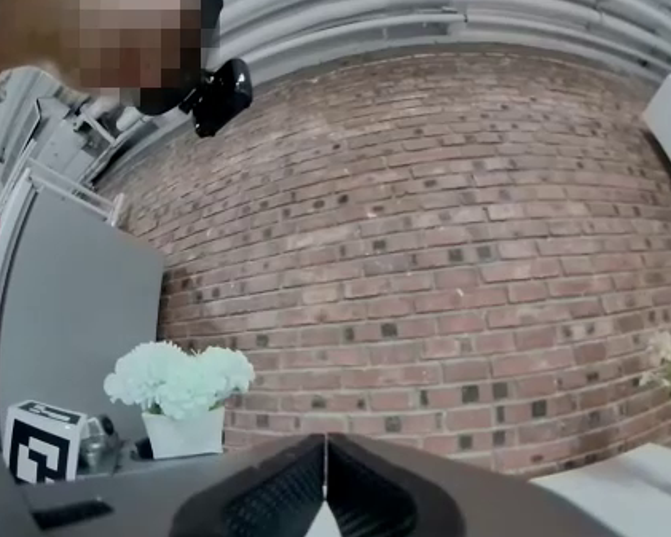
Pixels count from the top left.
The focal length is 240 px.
### Distance of point (236,136) from the lens? I need it in millimetres. Digits only.
1047

### Depth ordering question: point (268,301) in front of point (461,257) relative to the camera? Answer yes or no.
no

### Where along the depth axis is point (504,456), counting from the camera? I need it in millimetres. Digits only.
394

